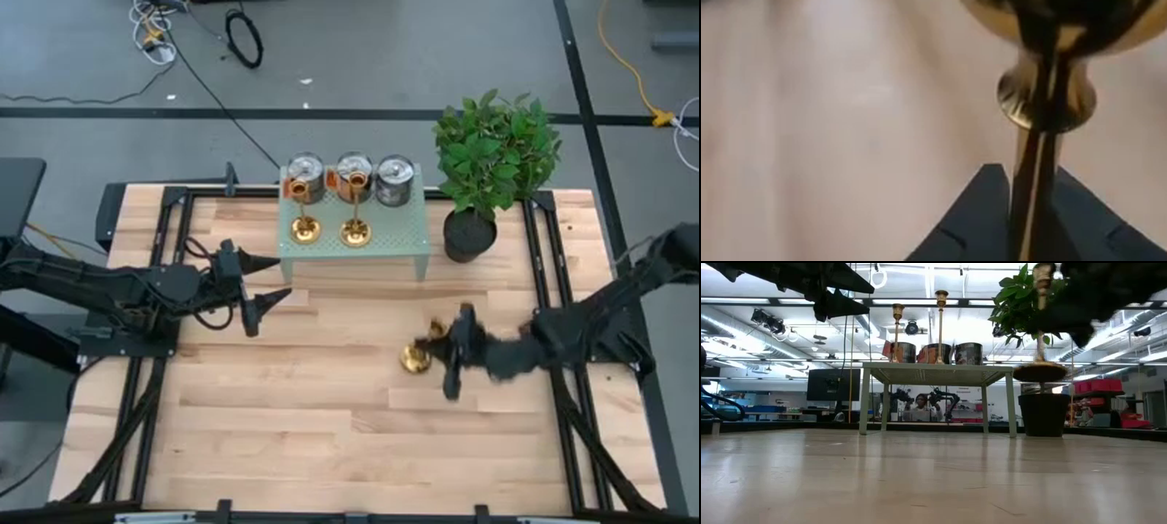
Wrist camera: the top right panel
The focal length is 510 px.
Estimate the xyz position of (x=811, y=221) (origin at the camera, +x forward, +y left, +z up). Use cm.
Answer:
(32.2, 7.5, -5.6)

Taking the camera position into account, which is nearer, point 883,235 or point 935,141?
point 883,235

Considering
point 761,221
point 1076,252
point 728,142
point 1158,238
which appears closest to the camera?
point 1076,252

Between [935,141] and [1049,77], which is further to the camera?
[935,141]

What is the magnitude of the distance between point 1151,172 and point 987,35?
18.4cm

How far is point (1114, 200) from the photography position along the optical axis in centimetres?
28.3

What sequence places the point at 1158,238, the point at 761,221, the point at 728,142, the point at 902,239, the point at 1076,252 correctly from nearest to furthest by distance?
the point at 1076,252 < the point at 1158,238 < the point at 902,239 < the point at 761,221 < the point at 728,142

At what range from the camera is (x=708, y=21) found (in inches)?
21.45

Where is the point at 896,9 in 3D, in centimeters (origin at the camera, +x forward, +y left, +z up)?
(47.6, 3.5, 11.4)

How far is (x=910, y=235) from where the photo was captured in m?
0.30

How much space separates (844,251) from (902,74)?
15.8 cm

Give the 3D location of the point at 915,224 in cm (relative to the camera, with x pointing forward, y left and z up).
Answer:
(30.3, 1.0, -5.5)

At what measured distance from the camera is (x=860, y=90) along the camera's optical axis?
1.325 feet

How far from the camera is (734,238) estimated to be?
327mm

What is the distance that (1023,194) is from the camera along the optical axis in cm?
8.5

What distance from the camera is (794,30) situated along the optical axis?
19.33 inches

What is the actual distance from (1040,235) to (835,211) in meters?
0.26

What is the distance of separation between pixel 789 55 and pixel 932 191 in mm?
220

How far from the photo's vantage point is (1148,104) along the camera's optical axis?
12.84 inches

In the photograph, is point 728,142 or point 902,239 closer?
point 902,239

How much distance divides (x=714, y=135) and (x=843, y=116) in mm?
105

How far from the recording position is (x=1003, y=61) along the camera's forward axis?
38.8 cm
